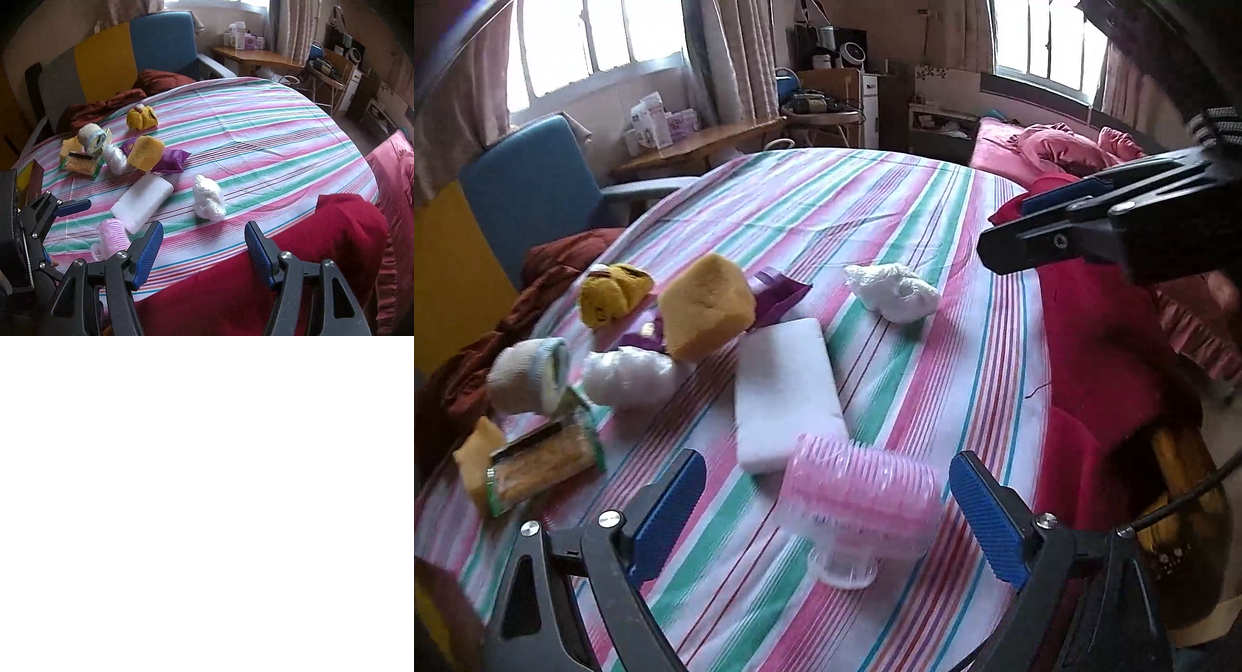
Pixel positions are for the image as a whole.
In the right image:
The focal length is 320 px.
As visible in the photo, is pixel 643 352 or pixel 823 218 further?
pixel 823 218

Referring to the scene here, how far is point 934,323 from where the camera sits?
0.22m

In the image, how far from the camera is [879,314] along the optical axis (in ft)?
0.77

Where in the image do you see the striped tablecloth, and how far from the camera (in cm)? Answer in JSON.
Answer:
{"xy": [879, 217], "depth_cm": 34.3}

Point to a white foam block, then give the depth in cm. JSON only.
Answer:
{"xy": [785, 390], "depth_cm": 17.6}

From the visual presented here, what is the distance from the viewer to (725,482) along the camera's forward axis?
6.32 inches

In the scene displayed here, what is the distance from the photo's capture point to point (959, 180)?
43.6 centimetres

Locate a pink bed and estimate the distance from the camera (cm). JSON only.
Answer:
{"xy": [1056, 150], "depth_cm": 64.1}

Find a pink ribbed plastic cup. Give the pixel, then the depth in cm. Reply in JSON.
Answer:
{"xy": [863, 499], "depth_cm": 11.4}

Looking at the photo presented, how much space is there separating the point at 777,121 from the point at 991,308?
114.5 centimetres

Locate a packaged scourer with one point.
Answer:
(541, 468)

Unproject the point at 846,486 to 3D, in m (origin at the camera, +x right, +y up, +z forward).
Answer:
(0.008, -0.048, 0.116)

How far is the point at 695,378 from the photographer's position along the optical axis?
211 mm

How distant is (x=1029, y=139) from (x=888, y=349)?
1.15 metres

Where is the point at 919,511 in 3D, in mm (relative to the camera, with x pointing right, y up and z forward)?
(36, -58, 111)

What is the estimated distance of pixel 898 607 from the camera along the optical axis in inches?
4.39

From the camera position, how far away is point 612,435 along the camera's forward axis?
0.18m

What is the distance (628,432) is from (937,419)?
202mm

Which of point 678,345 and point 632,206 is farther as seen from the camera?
point 632,206

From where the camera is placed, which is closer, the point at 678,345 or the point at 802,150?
the point at 678,345

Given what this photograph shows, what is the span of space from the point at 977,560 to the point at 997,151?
1268mm

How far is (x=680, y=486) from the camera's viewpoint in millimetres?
88

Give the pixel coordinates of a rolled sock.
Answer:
[530,375]
